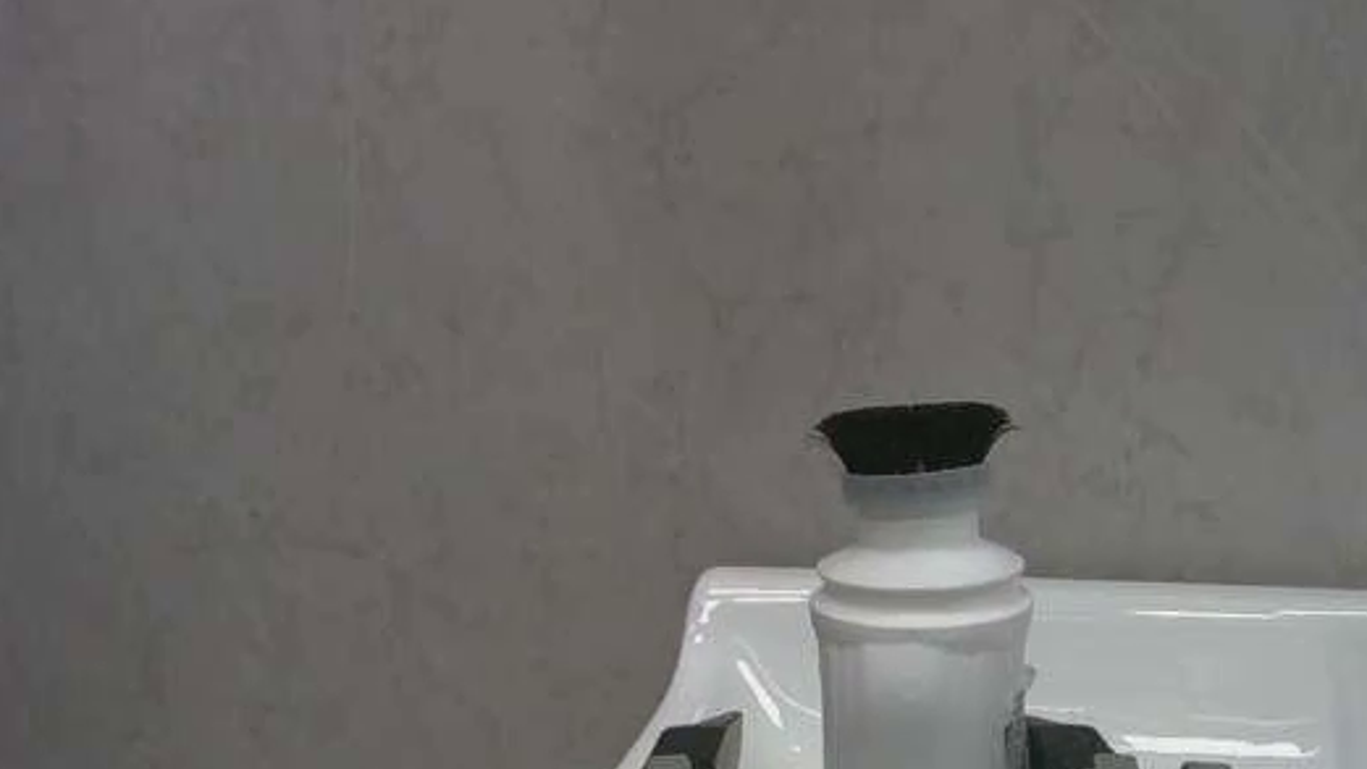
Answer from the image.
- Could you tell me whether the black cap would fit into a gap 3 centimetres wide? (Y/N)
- Y
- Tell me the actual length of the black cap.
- 2.9 centimetres
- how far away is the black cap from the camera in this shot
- 17.4 centimetres
